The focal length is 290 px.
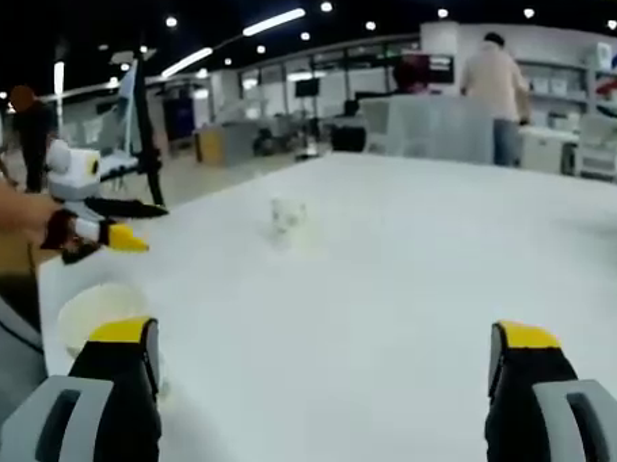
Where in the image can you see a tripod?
[143, 160]

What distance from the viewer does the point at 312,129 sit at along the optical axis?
5.62m

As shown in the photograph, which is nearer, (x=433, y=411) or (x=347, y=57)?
(x=433, y=411)

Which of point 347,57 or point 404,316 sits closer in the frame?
point 404,316

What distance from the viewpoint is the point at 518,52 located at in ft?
9.90

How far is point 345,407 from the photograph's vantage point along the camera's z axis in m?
0.20

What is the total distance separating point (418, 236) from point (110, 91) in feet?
23.42

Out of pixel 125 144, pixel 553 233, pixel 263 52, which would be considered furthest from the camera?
pixel 263 52

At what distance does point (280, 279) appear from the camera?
38.5 cm

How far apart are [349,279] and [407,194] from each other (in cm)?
37.5

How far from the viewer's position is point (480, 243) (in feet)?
1.34

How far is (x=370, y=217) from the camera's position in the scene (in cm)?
55.3

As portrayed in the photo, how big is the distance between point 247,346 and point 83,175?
28.5 centimetres

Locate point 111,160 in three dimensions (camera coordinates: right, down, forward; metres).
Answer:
(-0.501, -0.162, 0.588)

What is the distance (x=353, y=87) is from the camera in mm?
5371

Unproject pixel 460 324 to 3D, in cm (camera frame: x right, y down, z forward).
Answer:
(15.9, 10.4, 26.5)

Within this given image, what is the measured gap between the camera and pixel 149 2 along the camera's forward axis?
2.47 metres

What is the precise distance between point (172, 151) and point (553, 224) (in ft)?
20.61
